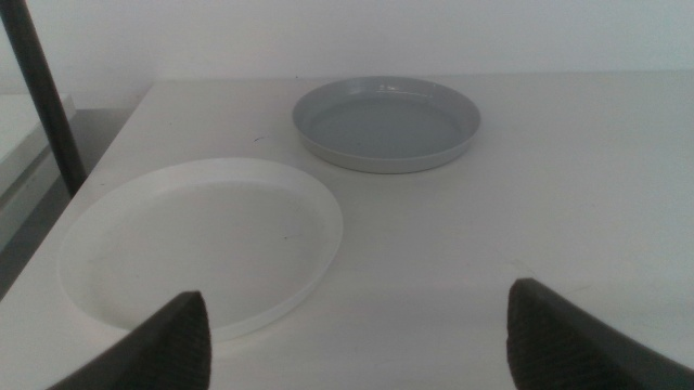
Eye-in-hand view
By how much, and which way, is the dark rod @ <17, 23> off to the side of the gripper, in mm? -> The off-center distance of the dark rod @ <17, 23> from the gripper centerline is 252 millimetres to the left.
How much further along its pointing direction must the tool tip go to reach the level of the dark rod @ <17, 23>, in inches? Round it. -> Looking down the gripper's axis, the fingertips are behind the dark rod @ <17, 23> by 12 inches.
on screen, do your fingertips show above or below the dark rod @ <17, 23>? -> In the shot, the fingertips are below the dark rod @ <17, 23>.
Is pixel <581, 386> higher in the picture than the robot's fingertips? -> No.
